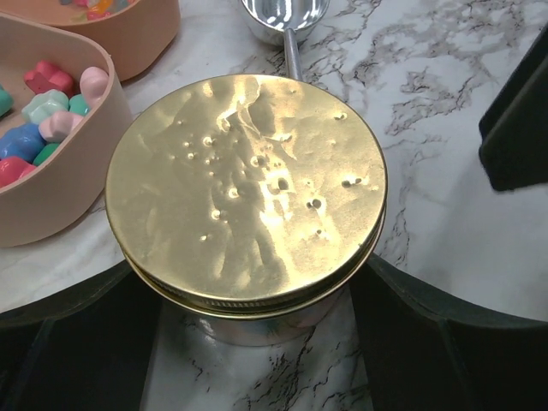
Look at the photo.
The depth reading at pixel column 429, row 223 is 17.1 cm.
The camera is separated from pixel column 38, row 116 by 16.4 cm.
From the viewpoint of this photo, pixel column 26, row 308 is 7.6 cm away.
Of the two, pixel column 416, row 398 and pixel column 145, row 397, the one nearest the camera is pixel column 416, row 398.
